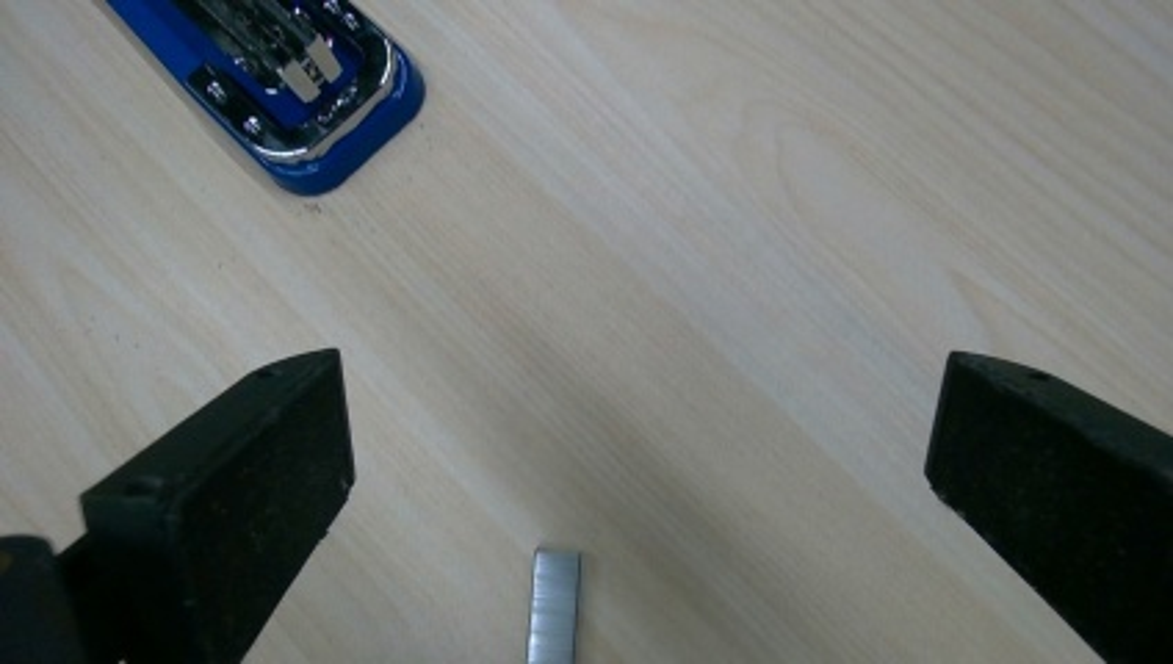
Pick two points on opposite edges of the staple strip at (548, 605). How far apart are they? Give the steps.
Actual span ≈ 1.3 cm
Endpoints: (529, 604), (576, 608)
Span in pixels = √((576 - 529)² + (608 - 604)²) = 47 px
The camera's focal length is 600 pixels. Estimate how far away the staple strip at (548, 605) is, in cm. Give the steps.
Distance from the camera = focal length · actual span / span in pixels = 600 · 1.3 / 47 = 16.6 cm
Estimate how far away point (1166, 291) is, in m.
0.18
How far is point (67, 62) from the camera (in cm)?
20.0
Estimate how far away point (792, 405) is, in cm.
17.7
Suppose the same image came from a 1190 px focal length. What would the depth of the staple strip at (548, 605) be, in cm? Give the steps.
Distance from the camera = focal length · actual span / span in pixels = 1190 · 1.3 / 47 = 32.9 cm
